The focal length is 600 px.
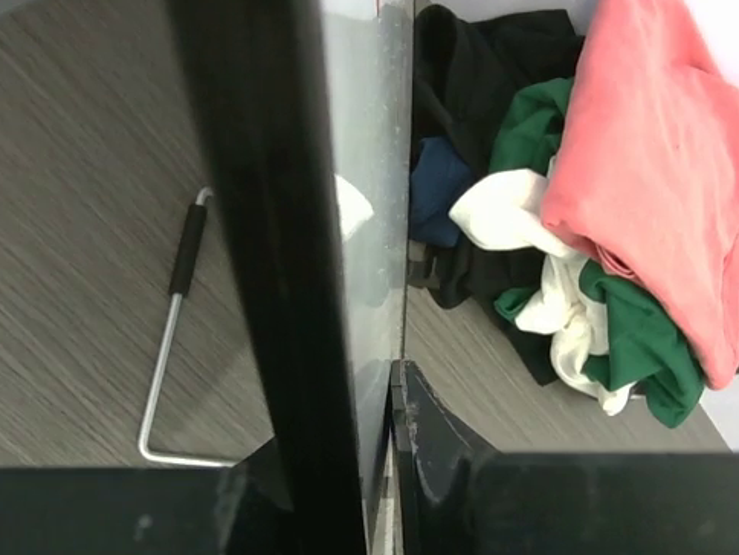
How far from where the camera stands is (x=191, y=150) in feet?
1.158

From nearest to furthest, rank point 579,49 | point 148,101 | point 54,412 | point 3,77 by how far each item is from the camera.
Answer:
point 54,412, point 3,77, point 148,101, point 579,49

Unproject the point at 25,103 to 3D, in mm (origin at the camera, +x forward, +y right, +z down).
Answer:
(302, -169, -85)

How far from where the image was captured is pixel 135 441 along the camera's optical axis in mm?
294

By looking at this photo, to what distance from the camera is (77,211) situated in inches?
11.97

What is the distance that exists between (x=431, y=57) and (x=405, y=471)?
382 mm

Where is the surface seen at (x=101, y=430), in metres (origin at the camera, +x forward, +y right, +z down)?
(0.286, -0.127, 0.073)

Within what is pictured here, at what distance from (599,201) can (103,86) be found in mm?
278

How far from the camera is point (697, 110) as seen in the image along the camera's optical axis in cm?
41.8

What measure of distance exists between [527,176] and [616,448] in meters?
0.334

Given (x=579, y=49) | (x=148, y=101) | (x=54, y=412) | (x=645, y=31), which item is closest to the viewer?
(x=54, y=412)

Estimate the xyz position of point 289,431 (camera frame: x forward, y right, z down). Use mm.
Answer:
(57, -8, 15)

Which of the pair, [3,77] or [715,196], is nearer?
[3,77]

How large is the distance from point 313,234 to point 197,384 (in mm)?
293

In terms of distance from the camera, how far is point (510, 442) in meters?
0.464

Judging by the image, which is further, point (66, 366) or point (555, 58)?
point (555, 58)

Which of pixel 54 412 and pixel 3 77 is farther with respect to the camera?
pixel 3 77

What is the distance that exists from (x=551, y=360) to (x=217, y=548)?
44.7 centimetres

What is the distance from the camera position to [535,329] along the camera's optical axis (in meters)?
0.421

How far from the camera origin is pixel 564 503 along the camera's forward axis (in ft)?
0.104

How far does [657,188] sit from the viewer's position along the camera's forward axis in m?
0.353

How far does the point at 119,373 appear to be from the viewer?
29.8cm

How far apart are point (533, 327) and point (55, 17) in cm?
34.4
